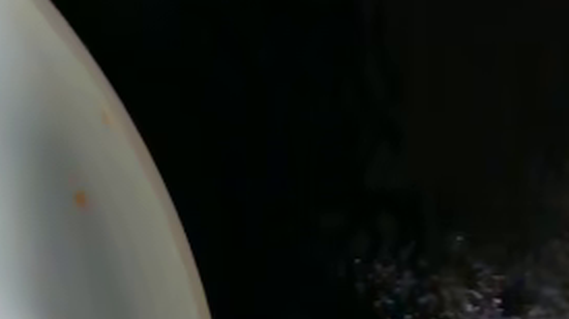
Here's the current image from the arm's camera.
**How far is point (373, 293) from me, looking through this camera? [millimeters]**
About 102 mm.

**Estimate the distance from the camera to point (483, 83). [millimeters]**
About 98 mm.

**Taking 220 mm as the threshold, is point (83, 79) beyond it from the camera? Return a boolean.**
False

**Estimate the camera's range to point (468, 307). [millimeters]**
About 103 mm.

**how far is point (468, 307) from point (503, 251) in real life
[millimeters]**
About 10 mm.

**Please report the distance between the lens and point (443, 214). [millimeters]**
About 101 mm.

